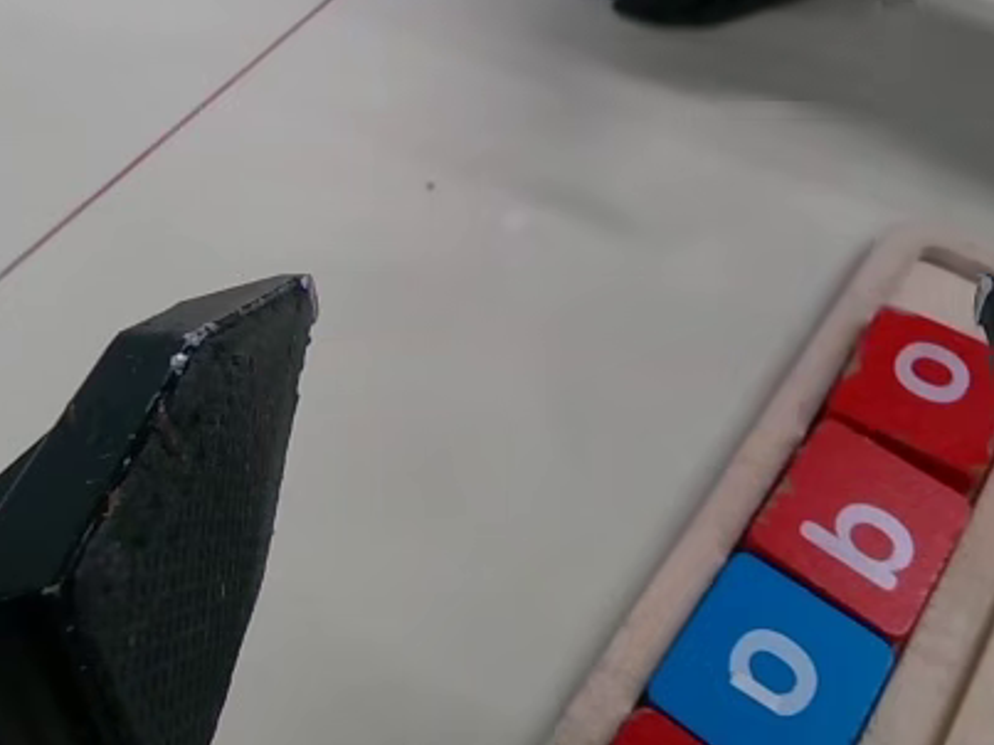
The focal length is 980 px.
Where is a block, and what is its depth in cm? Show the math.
Position in the image: (770, 674)
Edges: (685, 624), (857, 735)
Apparent size = √((857 − 685)² + (735 − 624)²) = 205 px
Actual size ≈ 3.1 cm
Depth = focal length × actual size ÷ apparent size = 980 × 3.1 ÷ 205 = 14.8 cm
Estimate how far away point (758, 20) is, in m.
0.264
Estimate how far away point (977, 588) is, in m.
0.168
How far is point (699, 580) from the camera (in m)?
0.169
